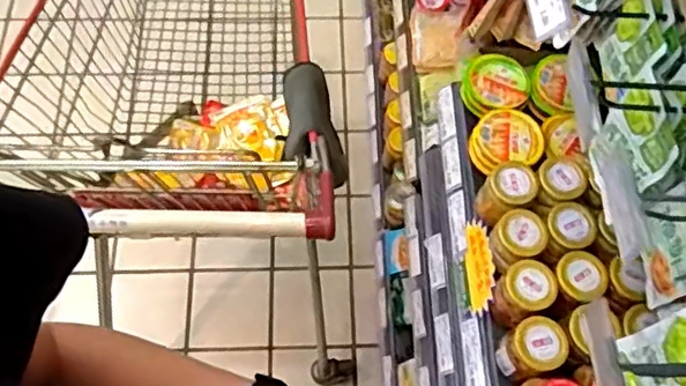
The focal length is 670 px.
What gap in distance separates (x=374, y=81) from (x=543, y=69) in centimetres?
81.1

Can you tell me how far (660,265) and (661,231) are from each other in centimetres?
3.5

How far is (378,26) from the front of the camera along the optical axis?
5.908ft

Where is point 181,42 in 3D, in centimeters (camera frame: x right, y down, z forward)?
(-35.0, -32.8, 144.7)

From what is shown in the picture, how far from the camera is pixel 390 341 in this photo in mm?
1497

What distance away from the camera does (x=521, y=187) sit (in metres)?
0.875

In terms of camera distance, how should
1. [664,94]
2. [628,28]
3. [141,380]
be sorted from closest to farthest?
1. [141,380]
2. [664,94]
3. [628,28]

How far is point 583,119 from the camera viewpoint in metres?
0.646

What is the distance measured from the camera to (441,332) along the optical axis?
1111 millimetres

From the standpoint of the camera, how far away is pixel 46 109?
3.371 ft

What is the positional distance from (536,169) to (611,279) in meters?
0.175

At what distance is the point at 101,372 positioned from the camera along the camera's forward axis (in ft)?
1.561

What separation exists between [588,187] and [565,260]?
0.382 ft

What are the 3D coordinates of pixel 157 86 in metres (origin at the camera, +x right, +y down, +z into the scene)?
(-0.393, -0.226, 1.410)

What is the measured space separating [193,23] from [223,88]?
0.550ft

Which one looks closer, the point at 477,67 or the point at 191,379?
the point at 191,379

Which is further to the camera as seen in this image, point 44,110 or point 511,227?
point 44,110

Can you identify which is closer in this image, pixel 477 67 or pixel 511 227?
pixel 511 227

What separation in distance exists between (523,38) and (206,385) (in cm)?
74.1

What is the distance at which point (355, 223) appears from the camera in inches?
70.71

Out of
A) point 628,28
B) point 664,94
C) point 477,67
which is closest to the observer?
point 664,94

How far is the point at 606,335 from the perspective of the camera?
510 millimetres

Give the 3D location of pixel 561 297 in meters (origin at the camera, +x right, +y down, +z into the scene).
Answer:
(0.274, 0.131, 0.832)
